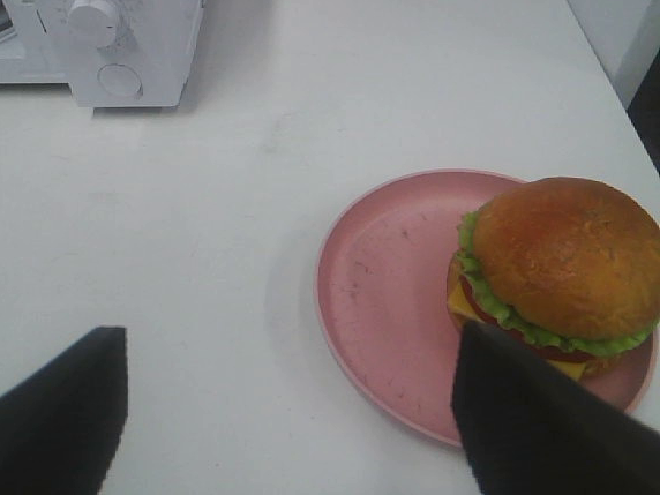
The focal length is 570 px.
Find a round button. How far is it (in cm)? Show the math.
Position in the image: (120, 80)
Opposite edges: (98, 80), (140, 80)
Span in the image = 140 - 98 = 42 px
Physical span ≈ 3.6 cm
Depth = focal length × physical span / span in the image = 570 × 3.6 / 42 = 48.9 cm
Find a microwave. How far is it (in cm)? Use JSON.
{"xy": [102, 28], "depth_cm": 44.4}
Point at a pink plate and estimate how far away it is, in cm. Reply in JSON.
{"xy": [381, 272], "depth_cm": 41.2}
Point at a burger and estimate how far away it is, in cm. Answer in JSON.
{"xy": [556, 261], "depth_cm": 30.1}
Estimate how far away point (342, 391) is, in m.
0.36
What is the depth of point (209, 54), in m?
0.60
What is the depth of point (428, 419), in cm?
34.6
